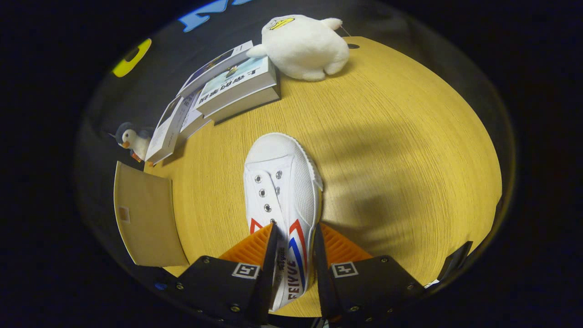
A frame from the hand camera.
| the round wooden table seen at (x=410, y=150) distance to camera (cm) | 14.7 |
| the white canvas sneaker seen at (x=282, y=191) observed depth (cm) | 14.1 |
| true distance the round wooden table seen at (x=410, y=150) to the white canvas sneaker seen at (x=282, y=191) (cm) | 16.5 |
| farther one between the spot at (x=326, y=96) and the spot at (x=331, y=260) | spot at (x=326, y=96) |
